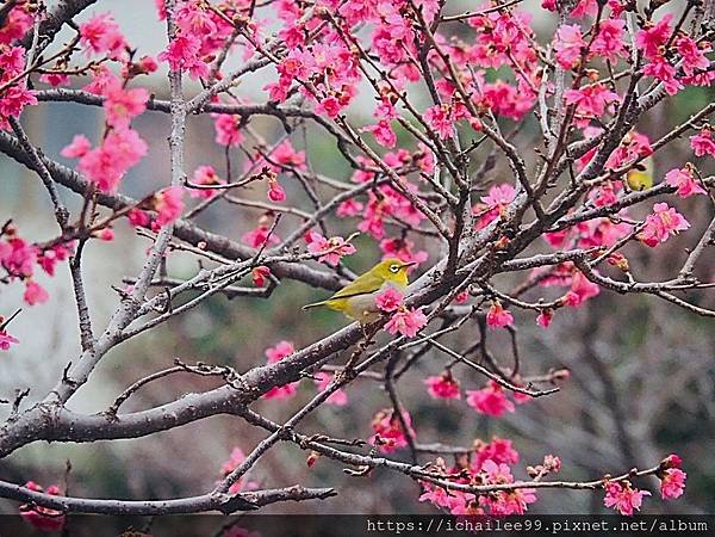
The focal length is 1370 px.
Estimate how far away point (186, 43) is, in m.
1.156
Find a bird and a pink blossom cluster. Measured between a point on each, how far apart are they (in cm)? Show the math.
Bird: at (367, 290), depth ≈ 120.4 cm
Pink blossom cluster: at (479, 475), depth ≈ 116.5 cm
Gap in the image plane ≈ 18.3 cm
Depth gap = 120.4 - 116.5 = 3.9 cm
Distance = sqrt(gap in the image plane^2 + depth gap^2) = sqrt(18.3^2 + 3.9^2) = 18.7 cm
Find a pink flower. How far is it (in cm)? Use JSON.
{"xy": [112, 159], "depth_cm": 89.7}
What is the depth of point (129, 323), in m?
1.103
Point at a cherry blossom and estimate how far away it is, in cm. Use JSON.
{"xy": [328, 247], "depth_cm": 118.2}
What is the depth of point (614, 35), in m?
1.104
